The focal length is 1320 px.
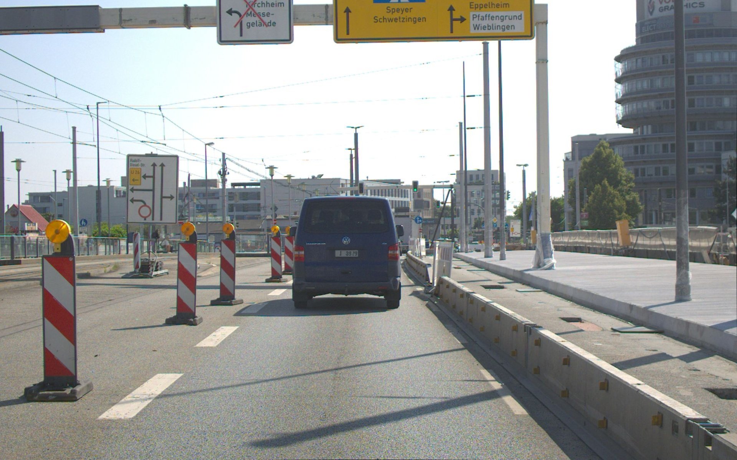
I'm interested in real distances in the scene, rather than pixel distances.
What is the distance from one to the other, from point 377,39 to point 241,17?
3971 mm

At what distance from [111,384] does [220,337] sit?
5.39 metres

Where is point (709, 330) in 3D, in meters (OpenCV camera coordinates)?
(4.37, 1.33, 16.73)

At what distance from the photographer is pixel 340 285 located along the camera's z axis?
21.6 meters

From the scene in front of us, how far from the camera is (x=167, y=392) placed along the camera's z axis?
11520 millimetres

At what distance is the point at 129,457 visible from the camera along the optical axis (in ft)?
27.1

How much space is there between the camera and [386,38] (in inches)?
1498

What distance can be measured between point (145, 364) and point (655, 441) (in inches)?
301

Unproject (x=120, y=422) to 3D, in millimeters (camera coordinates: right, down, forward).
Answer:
(-1826, 1459, 9775)

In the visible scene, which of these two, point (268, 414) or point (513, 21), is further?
point (513, 21)

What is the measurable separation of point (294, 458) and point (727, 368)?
24.2ft

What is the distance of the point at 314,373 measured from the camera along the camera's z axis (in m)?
12.9

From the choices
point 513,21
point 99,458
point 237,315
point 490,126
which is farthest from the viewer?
point 490,126

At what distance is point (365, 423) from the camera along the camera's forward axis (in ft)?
32.0

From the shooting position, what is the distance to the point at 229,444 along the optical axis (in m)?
8.78

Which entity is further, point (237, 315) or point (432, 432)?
point (237, 315)

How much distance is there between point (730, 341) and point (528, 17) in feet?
76.9

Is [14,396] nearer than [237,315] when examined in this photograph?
Yes

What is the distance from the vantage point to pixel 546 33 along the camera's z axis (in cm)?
3800

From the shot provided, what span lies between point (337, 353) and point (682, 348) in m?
4.59

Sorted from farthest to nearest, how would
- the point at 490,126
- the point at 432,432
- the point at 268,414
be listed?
the point at 490,126, the point at 268,414, the point at 432,432

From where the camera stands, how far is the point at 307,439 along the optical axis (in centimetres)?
911

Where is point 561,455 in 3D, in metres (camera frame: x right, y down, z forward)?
(1.25, 1.47, 8.42)
